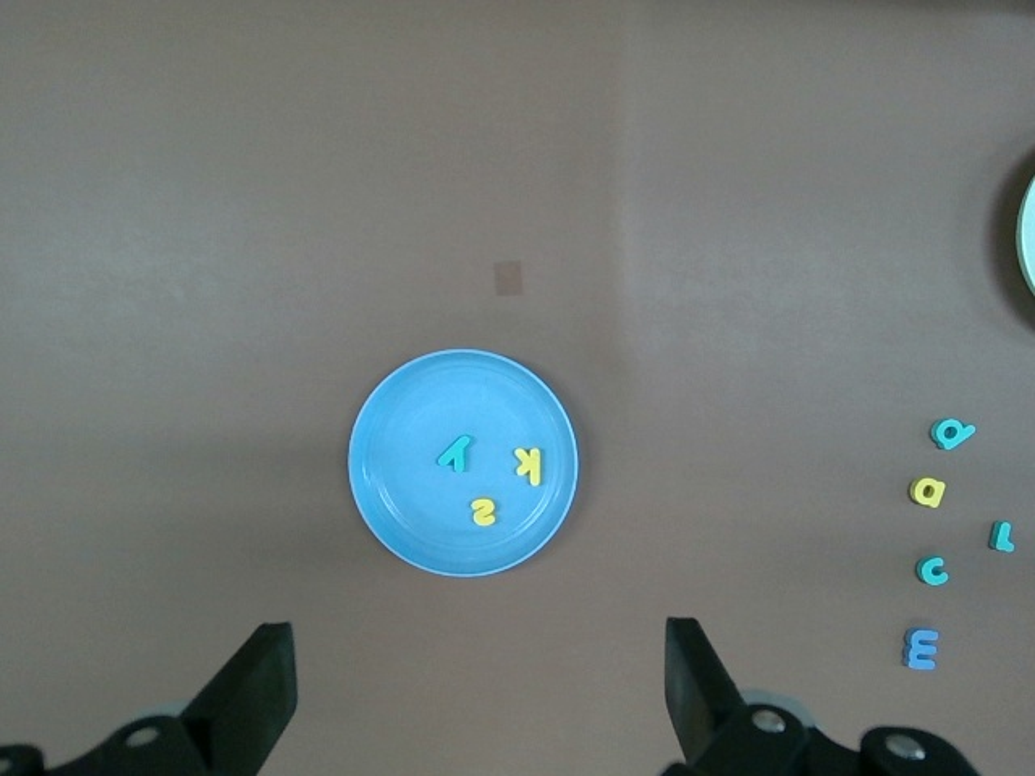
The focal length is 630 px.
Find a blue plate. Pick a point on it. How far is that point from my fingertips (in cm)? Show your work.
Where the fingertips would meet: at (483, 632), depth ≈ 16.4 cm
Blue plate: at (380, 487), depth ≈ 55.7 cm
Forward = object depth - fingertip depth = 55.7 - 16.4 = 39.3 cm
Right of the fingertips ≈ -11.6 cm
Down from the fingertips ≈ 2.0 cm
Distance = √(forward² + right² + down²) = √(39.3² + (-11.6)² + 2.0²) = 41.0 cm
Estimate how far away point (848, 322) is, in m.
0.551
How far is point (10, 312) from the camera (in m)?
0.564
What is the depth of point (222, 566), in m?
0.575
